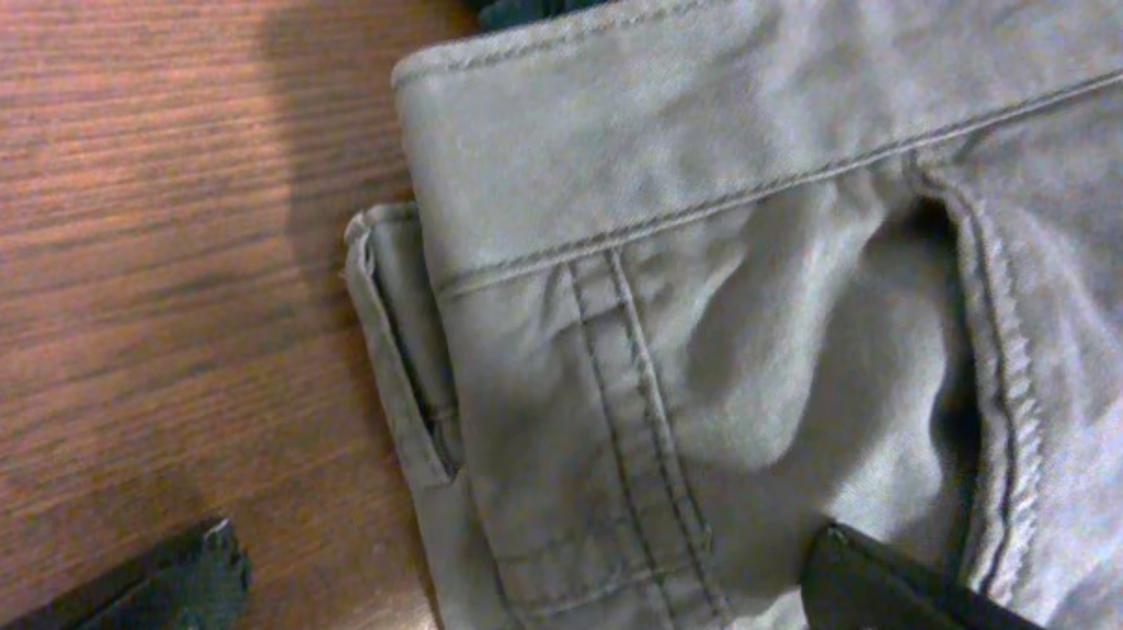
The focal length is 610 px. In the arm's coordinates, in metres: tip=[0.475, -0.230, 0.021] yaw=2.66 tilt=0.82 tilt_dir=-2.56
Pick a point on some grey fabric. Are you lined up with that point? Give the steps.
Grey fabric: at (737, 290)
Going straight down, the gripper lands at: (501, 550)
Gap right in the image ~ 0.028 m
Gap up in the image ~ 0.042 m
Image right, in the arm's axes = (cos(yaw), sin(yaw)) = (cos(2.66), sin(2.66)) = (-0.886, 0.463)
Image up, in the arm's axes = (-sin(yaw), cos(yaw)) = (-0.463, -0.886)
Move = gap right * image right + gap up * image up = 0.028 * (-0.886, 0.463) + 0.042 * (-0.463, -0.886) = (-0.044, -0.024) m
Goal = tip + move = (0.475, -0.230) + (-0.044, -0.024) = (0.431, -0.254) m
Length of the move = sqrt((-0.044)**2 + (-0.024)**2) = 0.050 m
Lined up (within 0.02 m)? 0.050 >= 0.02, so no
